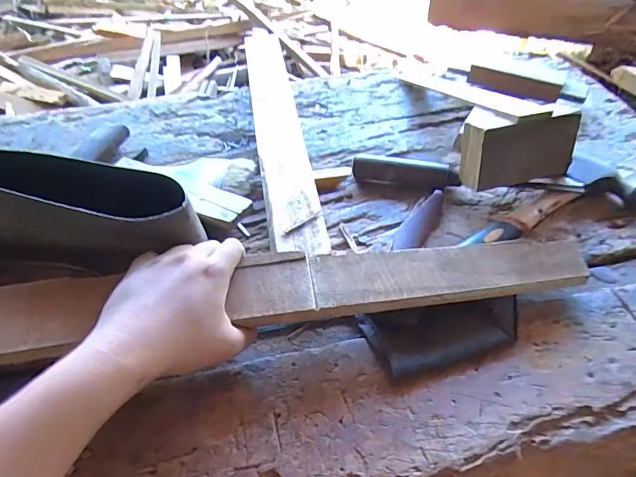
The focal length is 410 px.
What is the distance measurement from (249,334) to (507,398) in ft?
0.69

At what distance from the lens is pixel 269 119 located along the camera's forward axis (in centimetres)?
54.2

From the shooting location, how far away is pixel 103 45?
173.3 cm

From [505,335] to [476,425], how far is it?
0.09 metres

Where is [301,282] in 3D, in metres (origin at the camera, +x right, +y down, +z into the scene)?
(-0.015, 0.038, 0.354)

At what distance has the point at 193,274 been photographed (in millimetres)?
317

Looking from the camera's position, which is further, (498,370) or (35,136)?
(35,136)

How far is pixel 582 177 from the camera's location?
1.495ft

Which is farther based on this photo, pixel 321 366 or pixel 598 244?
pixel 598 244

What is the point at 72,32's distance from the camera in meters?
1.84

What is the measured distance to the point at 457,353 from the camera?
0.34 meters

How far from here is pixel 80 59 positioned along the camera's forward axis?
1.62m

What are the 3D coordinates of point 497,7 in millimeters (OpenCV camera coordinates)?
(657, -846, 1517)

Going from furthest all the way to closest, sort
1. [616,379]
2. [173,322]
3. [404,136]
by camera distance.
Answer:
[404,136] > [616,379] > [173,322]

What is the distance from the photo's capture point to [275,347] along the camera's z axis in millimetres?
369

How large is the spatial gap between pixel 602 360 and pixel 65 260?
0.51m

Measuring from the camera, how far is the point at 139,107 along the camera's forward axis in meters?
0.62

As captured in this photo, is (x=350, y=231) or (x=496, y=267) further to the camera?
(x=350, y=231)

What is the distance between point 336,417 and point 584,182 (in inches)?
14.44

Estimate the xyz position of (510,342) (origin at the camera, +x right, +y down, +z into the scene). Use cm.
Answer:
(16.4, 8.8, 35.4)

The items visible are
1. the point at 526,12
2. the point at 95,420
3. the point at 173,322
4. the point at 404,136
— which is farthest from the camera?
the point at 526,12

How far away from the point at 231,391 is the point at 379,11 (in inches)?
107.74

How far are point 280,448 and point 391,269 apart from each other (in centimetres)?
16.9
